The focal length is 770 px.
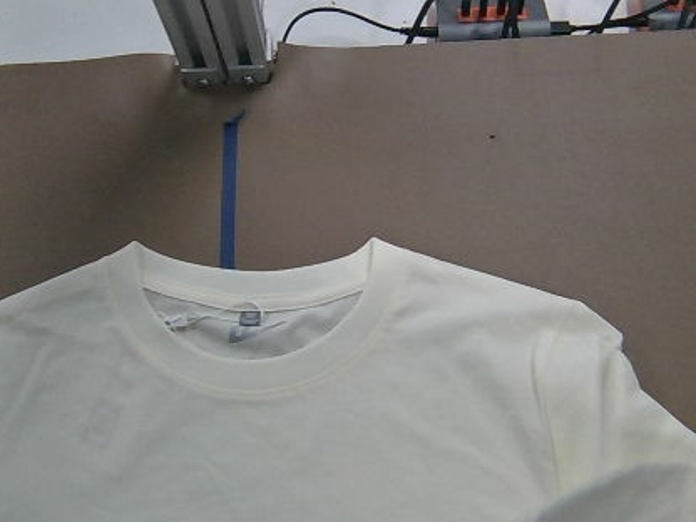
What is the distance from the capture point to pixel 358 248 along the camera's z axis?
523 mm

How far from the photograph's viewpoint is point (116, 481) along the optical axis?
1.562ft

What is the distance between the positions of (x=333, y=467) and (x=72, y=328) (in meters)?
0.20

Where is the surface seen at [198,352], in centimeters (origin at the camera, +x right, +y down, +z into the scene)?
(-9.8, 5.9, 50.1)

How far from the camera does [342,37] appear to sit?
2.286ft

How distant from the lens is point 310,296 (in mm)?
512

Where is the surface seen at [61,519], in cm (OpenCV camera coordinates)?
(-17.6, 15.9, 46.9)

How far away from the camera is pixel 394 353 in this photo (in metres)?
0.50

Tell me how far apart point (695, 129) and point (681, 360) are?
163 millimetres

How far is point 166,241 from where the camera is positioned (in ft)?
1.73

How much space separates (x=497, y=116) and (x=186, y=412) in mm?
294

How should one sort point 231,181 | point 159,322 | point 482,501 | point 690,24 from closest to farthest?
point 482,501 → point 159,322 → point 231,181 → point 690,24

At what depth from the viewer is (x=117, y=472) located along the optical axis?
1.568 feet

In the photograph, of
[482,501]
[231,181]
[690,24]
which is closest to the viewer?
[482,501]

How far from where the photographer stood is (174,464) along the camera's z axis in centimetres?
47.9

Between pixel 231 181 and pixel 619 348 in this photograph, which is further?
pixel 231 181

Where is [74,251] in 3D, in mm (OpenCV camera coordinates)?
(-189, -6, 528)

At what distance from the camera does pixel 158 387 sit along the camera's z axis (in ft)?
1.62

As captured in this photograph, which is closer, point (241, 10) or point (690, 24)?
point (241, 10)

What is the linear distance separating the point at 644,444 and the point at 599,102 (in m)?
0.23

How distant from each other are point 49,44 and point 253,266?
34.9cm

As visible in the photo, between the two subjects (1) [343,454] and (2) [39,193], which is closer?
(1) [343,454]

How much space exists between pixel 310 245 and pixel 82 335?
0.534 ft
